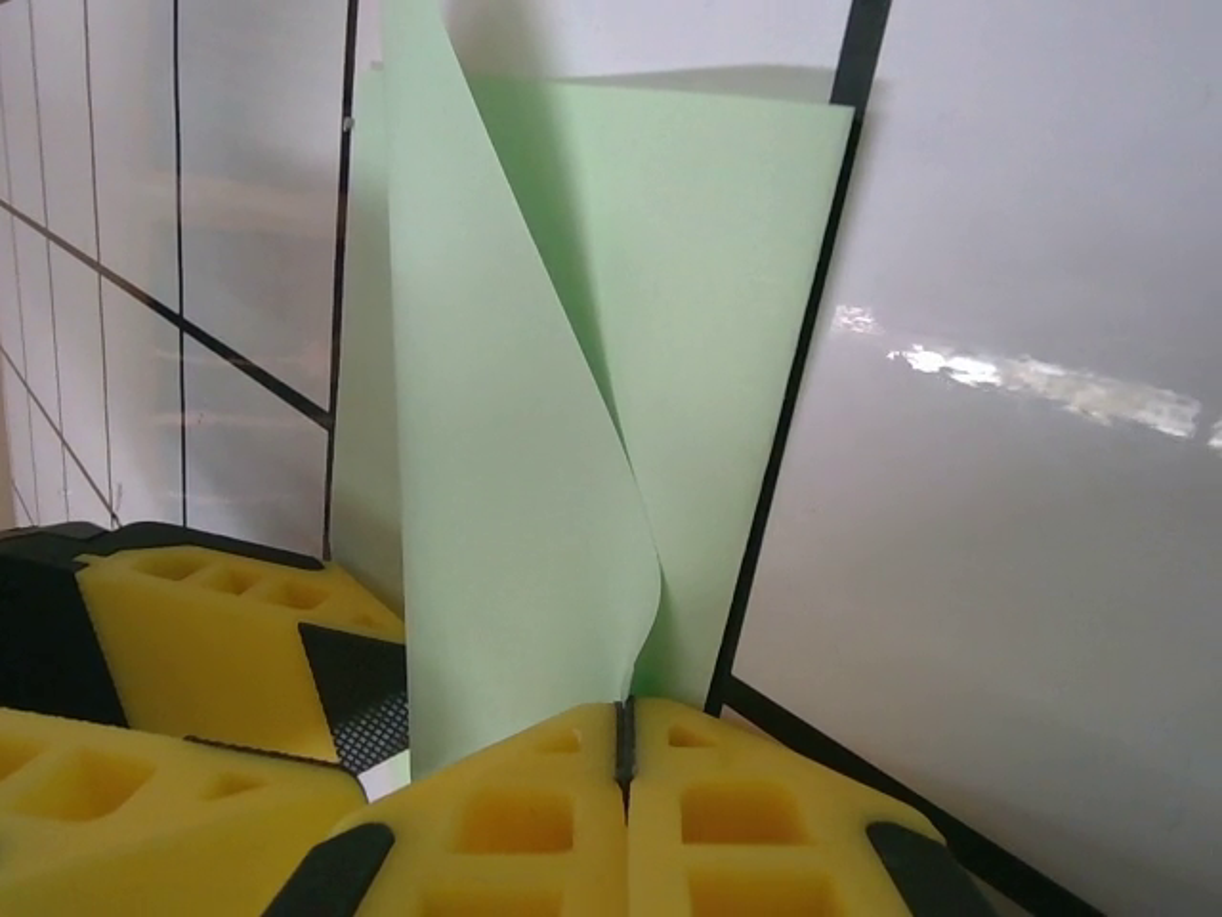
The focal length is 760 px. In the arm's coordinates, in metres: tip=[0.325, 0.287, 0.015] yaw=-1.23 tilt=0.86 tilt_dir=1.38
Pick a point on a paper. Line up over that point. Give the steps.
Paper: at (518, 440)
Going straight down, the gripper lands at: (649, 735)
Gap right in the picture ≈ -0.015 m
Gap up in the picture ≈ 0.037 m
Picture right, in the arm's axes = (cos(yaw), sin(yaw)) = (cos(-1.23), sin(-1.23)) = (0.334, -0.942)
Picture up, in the arm's axes = (-sin(yaw), cos(yaw)) = (0.942, 0.334)
Move = gap right * picture right + gap up * picture up = -0.015 * (0.334, -0.942) + 0.037 * (0.942, 0.334) = (0.030, 0.026) m
New position = tip + move = (0.325, 0.287) + (0.030, 0.026) = (0.355, 0.313) m
Distance to move = sqrt(0.030^2 + 0.026^2) = 0.040 m
Already lined up (within 0.02 m)? 0.040 >= 0.02, so no
